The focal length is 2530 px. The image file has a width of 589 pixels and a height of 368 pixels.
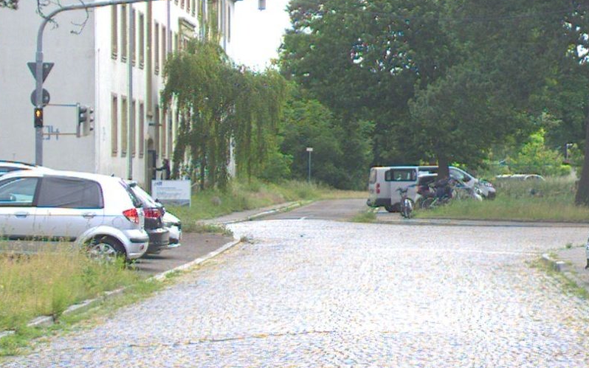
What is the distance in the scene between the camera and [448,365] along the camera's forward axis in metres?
19.7

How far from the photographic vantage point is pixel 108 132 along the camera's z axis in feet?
252

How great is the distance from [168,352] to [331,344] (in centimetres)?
146

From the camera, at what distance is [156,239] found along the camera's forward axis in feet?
121

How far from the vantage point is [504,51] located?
3126 inches

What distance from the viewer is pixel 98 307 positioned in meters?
28.2

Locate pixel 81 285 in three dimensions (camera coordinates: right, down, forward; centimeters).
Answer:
(-255, 121, 3043)

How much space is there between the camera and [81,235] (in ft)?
110

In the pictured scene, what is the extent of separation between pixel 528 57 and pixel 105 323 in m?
53.5

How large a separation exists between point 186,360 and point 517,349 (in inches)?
122

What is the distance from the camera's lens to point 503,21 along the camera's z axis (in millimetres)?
79652

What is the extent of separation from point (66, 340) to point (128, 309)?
5204 millimetres

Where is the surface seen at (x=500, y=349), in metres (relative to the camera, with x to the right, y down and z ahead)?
(1.78, 1.42, 21.84)

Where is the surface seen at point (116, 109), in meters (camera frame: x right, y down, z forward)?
(-5.40, -2.25, 77.01)

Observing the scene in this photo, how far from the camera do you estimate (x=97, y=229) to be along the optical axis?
36.7 metres

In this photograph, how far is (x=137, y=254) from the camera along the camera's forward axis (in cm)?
3670
